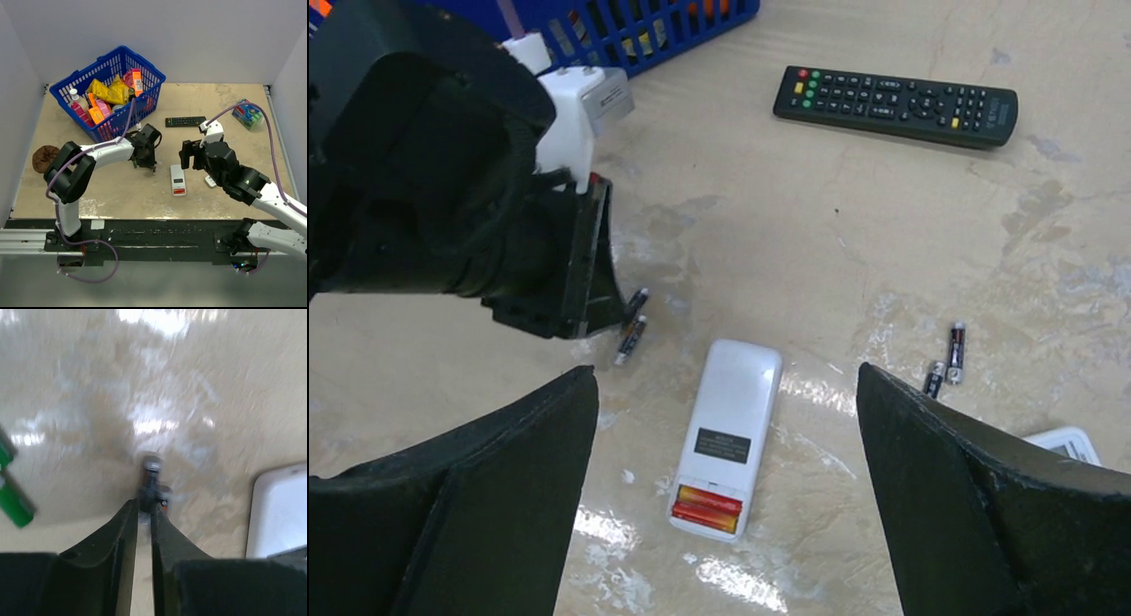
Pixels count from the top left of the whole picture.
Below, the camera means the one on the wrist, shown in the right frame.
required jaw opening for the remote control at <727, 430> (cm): 5
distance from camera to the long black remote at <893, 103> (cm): 40
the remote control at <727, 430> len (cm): 13
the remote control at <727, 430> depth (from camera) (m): 0.35
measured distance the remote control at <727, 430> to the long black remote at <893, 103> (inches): 11
